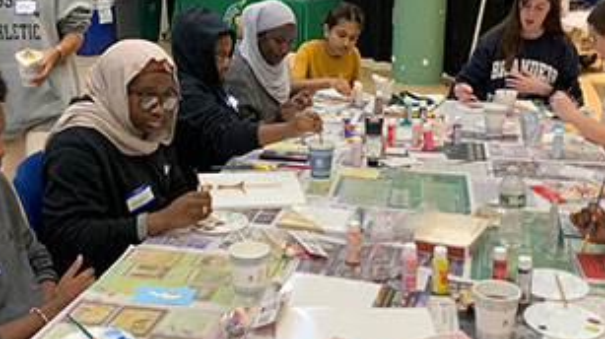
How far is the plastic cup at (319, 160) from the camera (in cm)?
267.2
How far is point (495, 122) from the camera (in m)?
3.457
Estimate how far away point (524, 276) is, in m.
1.846
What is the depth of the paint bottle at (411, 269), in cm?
187.6
